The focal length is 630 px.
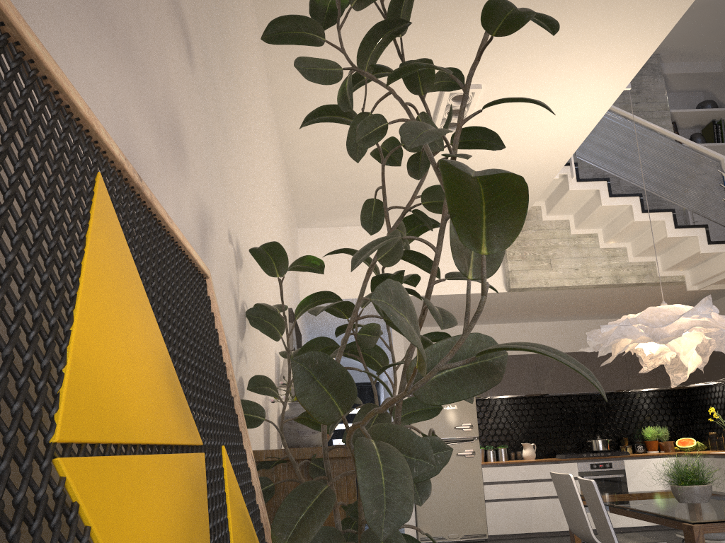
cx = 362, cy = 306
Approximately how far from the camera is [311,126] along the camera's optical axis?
15.6ft

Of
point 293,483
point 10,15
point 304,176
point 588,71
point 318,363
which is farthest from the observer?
point 304,176

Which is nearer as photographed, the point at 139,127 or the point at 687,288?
the point at 139,127

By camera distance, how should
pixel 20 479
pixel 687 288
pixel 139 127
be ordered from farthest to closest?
pixel 687 288, pixel 139 127, pixel 20 479

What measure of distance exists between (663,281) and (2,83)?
7.11 metres

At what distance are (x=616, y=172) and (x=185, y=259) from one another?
5.63 meters

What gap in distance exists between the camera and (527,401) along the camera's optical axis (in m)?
8.44

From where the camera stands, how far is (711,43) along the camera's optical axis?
7193 mm

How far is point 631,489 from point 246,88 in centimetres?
689

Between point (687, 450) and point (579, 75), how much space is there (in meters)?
5.70

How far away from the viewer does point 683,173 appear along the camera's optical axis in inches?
237

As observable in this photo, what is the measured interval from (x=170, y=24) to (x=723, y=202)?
5.92 meters

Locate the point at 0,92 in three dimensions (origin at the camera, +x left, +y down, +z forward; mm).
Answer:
(318, -188, 551)

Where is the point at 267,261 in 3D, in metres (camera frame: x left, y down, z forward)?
(0.37, -0.17, 2.48)

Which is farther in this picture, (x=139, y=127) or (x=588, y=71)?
(x=588, y=71)

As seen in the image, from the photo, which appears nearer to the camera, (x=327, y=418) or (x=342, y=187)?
(x=327, y=418)

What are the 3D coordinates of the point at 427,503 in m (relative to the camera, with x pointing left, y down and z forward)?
(-0.77, 2.34, 7.43)

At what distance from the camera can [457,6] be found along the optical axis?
3521mm

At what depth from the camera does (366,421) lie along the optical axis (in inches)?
46.2

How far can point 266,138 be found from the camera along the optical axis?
3.80 metres

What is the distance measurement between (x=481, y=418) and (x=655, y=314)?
4.71m

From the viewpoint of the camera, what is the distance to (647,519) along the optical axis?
3.64 meters

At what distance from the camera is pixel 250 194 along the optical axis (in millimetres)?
2915
